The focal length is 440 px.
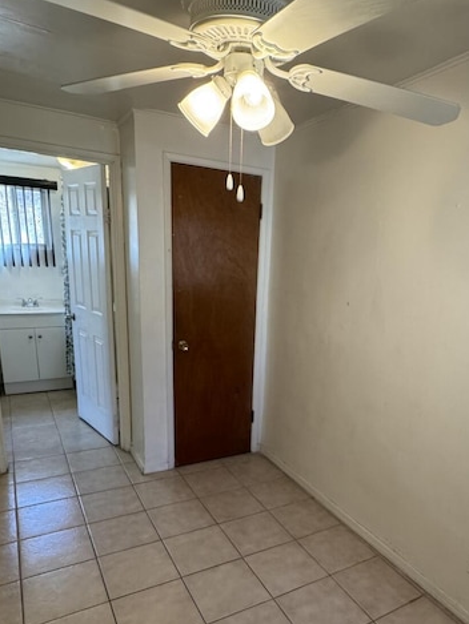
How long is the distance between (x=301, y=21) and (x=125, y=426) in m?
2.92

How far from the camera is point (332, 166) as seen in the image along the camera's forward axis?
2.52 m

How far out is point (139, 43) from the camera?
77.7 inches

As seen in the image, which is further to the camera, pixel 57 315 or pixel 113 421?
pixel 57 315

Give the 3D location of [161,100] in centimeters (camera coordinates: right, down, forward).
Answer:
(-35, -108, 260)

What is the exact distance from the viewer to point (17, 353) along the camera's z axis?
4523 millimetres

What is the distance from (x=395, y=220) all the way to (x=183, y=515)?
2008 mm

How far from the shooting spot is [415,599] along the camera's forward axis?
5.83ft

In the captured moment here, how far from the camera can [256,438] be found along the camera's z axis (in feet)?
11.0

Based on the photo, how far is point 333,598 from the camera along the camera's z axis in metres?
1.81

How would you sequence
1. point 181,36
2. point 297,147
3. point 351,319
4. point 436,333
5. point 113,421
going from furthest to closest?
1. point 113,421
2. point 297,147
3. point 351,319
4. point 436,333
5. point 181,36

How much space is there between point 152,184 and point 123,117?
19.1 inches

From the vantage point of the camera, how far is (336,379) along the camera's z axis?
248 centimetres

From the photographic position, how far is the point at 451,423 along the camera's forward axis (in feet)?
5.72

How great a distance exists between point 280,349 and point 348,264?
0.92 m

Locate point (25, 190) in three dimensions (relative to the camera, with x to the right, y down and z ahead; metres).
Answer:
(-2.00, -1.12, 4.91)

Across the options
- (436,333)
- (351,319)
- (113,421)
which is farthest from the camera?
(113,421)

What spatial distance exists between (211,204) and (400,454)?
194 cm

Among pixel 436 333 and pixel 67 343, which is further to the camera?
pixel 67 343

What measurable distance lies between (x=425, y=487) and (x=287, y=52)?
1779 millimetres

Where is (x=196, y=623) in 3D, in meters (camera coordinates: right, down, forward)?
(-0.16, 1.33, 1.71)

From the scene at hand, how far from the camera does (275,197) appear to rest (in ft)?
10.3

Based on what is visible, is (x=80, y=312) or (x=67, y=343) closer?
(x=80, y=312)
